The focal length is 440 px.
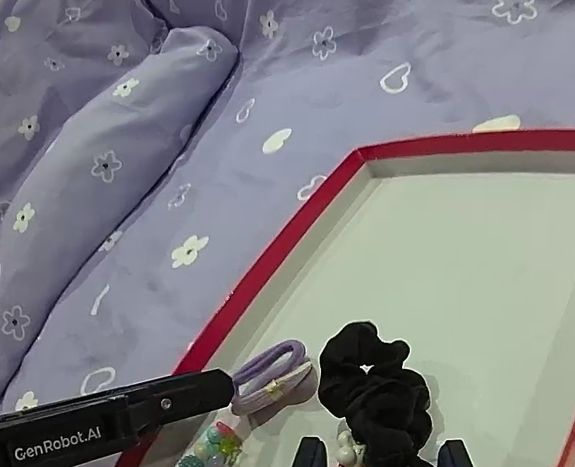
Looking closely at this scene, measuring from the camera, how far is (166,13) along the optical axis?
758 mm

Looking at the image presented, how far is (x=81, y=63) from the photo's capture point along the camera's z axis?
75.7cm

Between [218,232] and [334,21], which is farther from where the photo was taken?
[334,21]

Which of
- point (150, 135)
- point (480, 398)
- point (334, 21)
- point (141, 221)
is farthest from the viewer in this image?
point (150, 135)

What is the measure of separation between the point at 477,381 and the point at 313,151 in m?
0.294

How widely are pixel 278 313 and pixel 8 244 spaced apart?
1.615 feet

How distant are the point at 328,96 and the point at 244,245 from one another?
0.695 feet

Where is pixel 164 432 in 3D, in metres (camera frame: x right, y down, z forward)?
(-0.079, 0.113, 0.235)

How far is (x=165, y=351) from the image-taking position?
12.29 inches

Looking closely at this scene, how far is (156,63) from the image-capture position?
0.666 metres

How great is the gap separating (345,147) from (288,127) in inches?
4.71

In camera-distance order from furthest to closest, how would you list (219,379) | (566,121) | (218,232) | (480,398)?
(218,232) > (566,121) > (219,379) > (480,398)

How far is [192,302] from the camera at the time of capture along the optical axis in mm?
343

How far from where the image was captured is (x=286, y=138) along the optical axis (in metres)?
0.464

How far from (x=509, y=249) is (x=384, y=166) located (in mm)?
140

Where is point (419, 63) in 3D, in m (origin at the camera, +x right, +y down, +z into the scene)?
(0.116, -0.170, 0.386)

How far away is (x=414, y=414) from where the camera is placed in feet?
0.421

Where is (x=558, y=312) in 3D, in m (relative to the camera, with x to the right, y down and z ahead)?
(0.114, 0.029, 0.157)

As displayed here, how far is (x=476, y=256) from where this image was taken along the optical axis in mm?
211

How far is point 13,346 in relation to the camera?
1.642 ft

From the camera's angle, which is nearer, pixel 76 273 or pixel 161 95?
pixel 76 273

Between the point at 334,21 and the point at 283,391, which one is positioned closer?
the point at 283,391

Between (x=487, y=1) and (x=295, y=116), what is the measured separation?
24.1 centimetres
